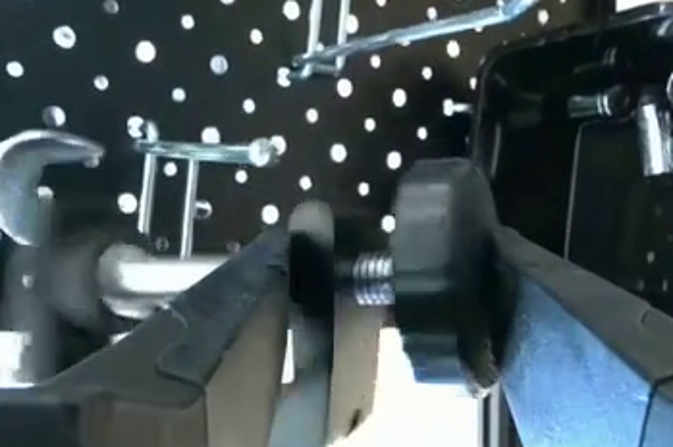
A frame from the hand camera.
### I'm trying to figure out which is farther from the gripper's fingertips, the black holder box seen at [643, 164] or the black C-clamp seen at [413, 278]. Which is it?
the black holder box

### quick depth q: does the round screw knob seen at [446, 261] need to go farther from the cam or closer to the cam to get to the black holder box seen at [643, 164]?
farther

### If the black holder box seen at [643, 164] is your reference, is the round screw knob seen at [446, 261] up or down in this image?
down

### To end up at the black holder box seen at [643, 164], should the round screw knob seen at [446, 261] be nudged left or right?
right

